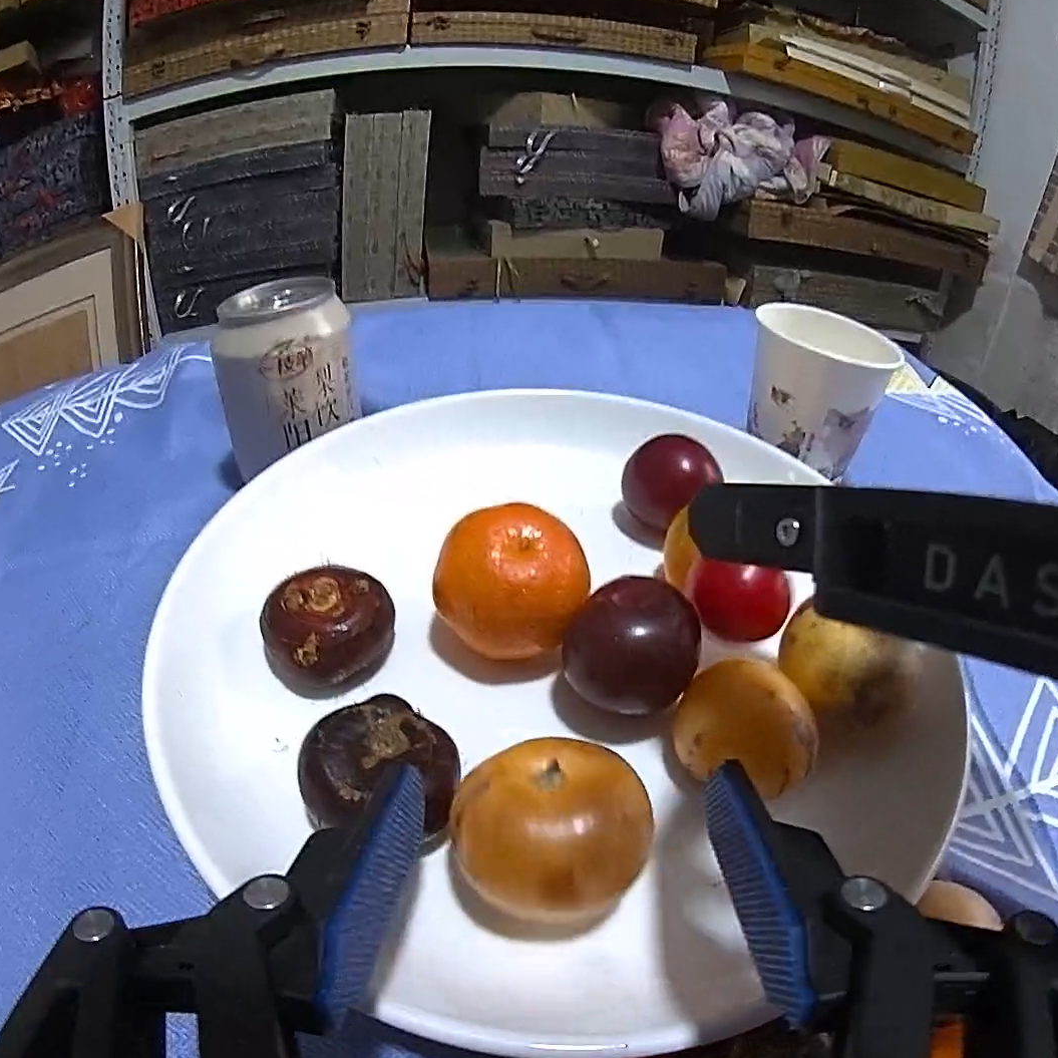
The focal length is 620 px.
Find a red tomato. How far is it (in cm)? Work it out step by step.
Pixel: (742, 601)
Edge pixels: (687, 595), (790, 610)
Size in pixels = √((790 - 687)² + (610 - 595)²) = 104 px
Actual size ≈ 3.1 cm
Distance from the camera = focal length · actual size / size in pixels = 620 · 3.1 / 104 = 18.5 cm
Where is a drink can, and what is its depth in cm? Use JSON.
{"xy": [280, 347], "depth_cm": 20.9}
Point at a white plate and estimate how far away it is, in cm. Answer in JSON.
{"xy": [664, 977], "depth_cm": 12.2}
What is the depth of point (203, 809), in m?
0.121
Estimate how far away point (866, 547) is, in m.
0.067
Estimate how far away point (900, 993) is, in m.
0.053
